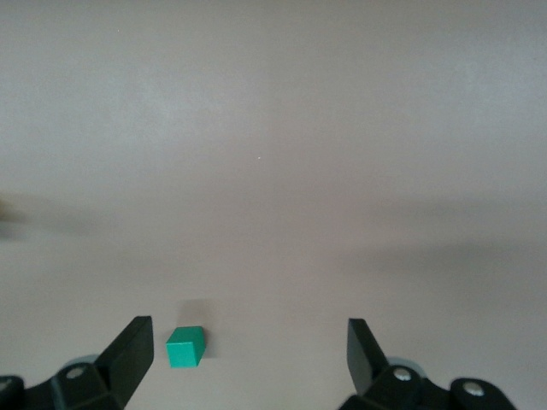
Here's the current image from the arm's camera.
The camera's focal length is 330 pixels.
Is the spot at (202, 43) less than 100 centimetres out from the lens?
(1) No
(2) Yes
2
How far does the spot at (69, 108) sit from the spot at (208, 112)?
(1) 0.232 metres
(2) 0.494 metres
1
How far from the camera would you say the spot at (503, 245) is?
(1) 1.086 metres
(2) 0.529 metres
2
